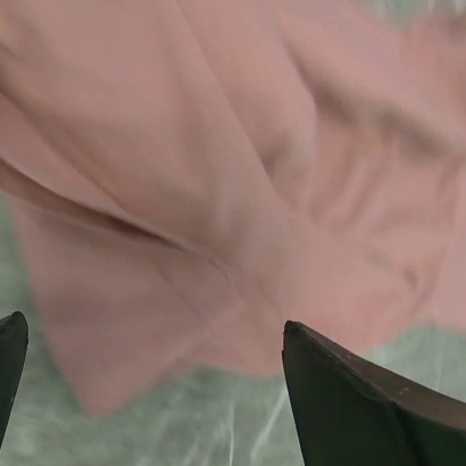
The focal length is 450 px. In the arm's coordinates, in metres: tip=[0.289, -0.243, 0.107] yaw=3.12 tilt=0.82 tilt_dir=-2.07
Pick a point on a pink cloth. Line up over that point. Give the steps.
Pink cloth: pixel (222, 169)
Going straight down, the gripper lands at: (79, 279)
Gap right in the picture ≈ 0.084 m
Gap up in the picture ≈ 0.059 m
Picture right, in the arm's axes = (cos(yaw), sin(yaw)) = (cos(3.12), sin(3.12)) = (-1.000, 0.022)
Picture up, in the arm's axes = (-sin(yaw), cos(yaw)) = (-0.022, -1.000)
Move = gap right × picture right + gap up × picture up = 0.084 × (-1.000, 0.022) + 0.059 × (-0.022, -1.000) = (-0.085, -0.057) m
New position = tip + move = (0.289, -0.243) + (-0.085, -0.057) = (0.204, -0.300) m
Length of the move = √((-0.085)² + (-0.057)²) = 0.102 m
Lined up to begin with (within 0.02 m)? 0.102 ≥ 0.02, so no
